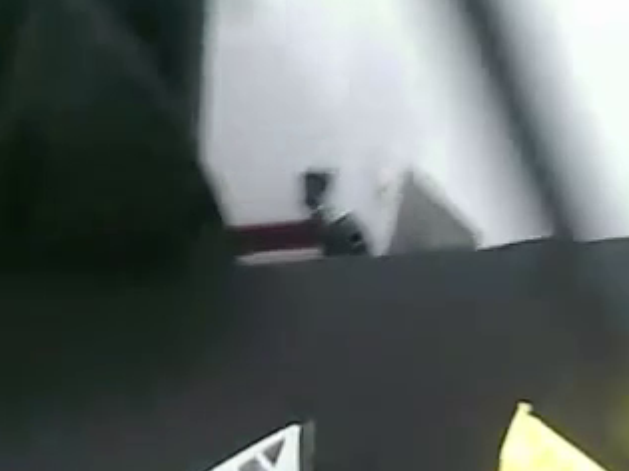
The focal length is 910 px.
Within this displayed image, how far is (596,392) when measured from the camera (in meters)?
0.457

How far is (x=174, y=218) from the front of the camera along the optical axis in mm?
540

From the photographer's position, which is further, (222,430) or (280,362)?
(280,362)

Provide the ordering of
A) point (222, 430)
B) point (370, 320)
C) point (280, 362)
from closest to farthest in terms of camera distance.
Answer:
point (222, 430)
point (280, 362)
point (370, 320)

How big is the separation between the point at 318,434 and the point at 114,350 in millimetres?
115

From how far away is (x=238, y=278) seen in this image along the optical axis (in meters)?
0.525

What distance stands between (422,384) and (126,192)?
19.8cm

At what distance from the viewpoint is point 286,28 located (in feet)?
4.134

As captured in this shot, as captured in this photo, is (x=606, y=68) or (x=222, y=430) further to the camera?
(x=606, y=68)

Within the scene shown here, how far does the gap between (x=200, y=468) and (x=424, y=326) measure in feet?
0.533

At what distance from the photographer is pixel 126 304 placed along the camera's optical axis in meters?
0.492

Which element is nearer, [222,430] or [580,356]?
[222,430]

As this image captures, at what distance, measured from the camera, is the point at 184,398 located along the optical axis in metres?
0.428

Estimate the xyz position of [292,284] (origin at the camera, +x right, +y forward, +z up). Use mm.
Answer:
(-13, 524, -28)

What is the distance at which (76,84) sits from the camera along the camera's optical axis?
47.9cm

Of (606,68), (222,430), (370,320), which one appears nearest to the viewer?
(222,430)

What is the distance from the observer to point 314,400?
0.434 metres

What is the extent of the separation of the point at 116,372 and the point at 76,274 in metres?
0.091

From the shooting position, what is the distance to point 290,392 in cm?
43.7

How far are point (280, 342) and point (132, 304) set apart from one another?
84 millimetres

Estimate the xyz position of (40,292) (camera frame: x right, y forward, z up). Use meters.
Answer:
(-0.146, 0.494, -0.031)

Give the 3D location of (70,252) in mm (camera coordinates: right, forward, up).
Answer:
(-136, 517, -10)

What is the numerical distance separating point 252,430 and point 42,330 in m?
0.128
